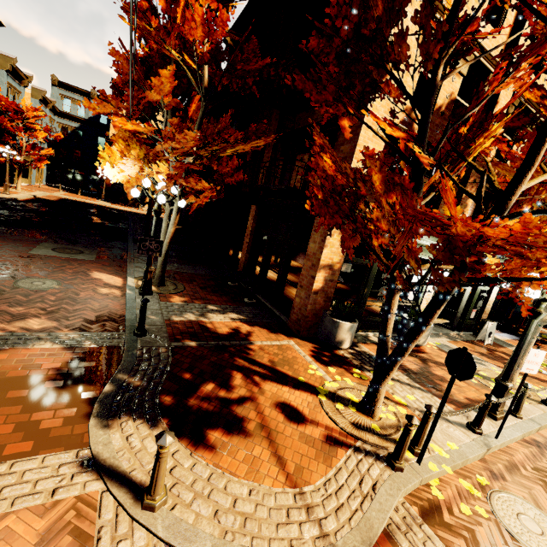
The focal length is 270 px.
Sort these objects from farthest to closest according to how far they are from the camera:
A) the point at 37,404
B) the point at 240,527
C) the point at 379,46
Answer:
the point at 379,46, the point at 37,404, the point at 240,527

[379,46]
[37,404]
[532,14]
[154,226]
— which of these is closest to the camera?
[37,404]

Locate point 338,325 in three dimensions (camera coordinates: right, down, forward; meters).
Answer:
(1.82, 1.44, 7.62)

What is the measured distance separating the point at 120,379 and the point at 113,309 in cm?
325

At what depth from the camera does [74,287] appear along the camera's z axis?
8109 millimetres

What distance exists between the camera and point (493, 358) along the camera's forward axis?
34.6 ft

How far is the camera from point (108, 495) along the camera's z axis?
3.03 meters

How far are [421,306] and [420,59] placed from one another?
7.94 m

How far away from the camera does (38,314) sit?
245 inches

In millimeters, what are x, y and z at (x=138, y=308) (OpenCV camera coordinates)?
(-3684, 941, 7438)

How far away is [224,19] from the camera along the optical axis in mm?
6234

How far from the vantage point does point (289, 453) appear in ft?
13.5

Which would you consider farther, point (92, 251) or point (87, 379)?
point (92, 251)

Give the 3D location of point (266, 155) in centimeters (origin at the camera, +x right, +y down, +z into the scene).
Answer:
(-31, -505, 1174)

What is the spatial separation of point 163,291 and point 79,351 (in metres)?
3.86

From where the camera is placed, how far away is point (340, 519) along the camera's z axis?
10.9 feet

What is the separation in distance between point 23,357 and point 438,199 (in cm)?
1192

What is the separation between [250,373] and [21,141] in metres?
32.1

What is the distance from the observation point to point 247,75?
839 centimetres

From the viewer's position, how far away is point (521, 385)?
17.1ft

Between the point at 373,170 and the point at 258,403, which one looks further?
the point at 258,403

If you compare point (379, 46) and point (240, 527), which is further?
point (379, 46)

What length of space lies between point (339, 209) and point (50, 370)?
551 cm
